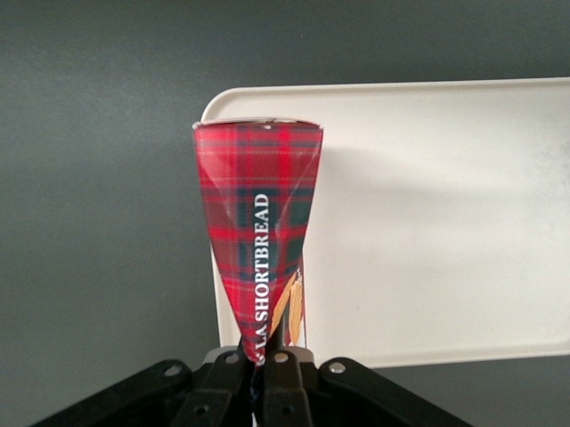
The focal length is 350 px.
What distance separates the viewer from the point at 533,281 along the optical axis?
0.340 m

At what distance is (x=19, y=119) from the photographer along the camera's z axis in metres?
0.288

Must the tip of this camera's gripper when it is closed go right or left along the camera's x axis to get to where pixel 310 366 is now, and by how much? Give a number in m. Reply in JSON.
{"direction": "right", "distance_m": 0.020}

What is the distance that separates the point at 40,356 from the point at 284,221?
14.06 inches

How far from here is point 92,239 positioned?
313 millimetres

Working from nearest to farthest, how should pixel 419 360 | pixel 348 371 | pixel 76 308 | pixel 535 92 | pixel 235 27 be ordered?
1. pixel 348 371
2. pixel 235 27
3. pixel 535 92
4. pixel 76 308
5. pixel 419 360

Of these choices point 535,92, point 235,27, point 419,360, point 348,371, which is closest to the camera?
point 348,371

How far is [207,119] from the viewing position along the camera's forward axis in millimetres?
286

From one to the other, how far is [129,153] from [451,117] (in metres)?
0.283

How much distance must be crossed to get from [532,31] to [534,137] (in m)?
0.088

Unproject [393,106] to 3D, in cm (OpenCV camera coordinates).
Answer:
(9.1, -9.7, 29.7)

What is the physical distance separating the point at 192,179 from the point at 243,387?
9.01 inches

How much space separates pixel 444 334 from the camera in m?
0.345

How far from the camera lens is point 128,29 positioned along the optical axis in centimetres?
27.7

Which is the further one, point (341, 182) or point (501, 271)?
point (501, 271)

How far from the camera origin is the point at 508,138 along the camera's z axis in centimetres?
30.8

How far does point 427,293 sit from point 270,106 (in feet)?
0.753

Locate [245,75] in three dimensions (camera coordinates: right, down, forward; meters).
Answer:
(-0.035, -0.120, 0.288)

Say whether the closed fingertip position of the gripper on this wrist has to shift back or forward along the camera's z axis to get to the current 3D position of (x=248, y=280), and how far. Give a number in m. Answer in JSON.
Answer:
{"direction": "back", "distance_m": 0.049}

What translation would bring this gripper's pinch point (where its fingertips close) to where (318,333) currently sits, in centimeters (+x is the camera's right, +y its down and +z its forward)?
(4.2, 6.0, 17.4)

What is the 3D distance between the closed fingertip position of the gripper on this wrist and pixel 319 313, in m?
0.179

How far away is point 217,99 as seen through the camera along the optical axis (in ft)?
0.930

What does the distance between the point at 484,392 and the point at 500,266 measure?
0.143 m

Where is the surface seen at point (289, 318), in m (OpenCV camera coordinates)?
(0.001, 0.041, 0.142)

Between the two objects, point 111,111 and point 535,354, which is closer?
point 111,111

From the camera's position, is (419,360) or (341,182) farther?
(419,360)

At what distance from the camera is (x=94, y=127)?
29.2 cm
